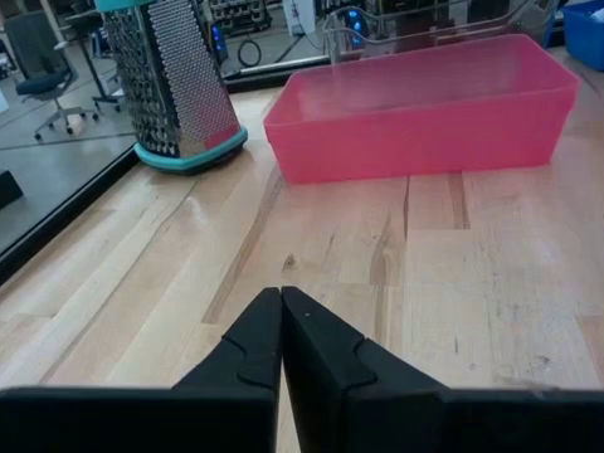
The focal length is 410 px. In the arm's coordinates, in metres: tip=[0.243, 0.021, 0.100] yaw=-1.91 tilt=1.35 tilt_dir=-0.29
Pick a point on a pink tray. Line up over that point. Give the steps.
Pink tray: at (454, 107)
Spot straight below the gripper: below the image
Gap right in the image ~ 0.149 m
Gap up in the image ~ 0.242 m
Image right, in the arm's axes = (cos(yaw), sin(yaw)) = (cos(-1.91), sin(-1.91)) = (-0.333, -0.943)
Image up, in the arm's axes = (-sin(yaw), cos(yaw)) = (0.943, -0.333)
Move = gap right * image right + gap up * image up = 0.149 * (-0.333, -0.943) + 0.242 * (0.943, -0.333) = (0.179, -0.221) m
Goal = tip + move = (0.243, 0.021) + (0.179, -0.221) = (0.422, -0.200) m
Length of the move = sqrt(0.179**2 + (-0.221)**2) = 0.284 m
Already lined up (within 0.02 m)? 0.284 >= 0.02, so no
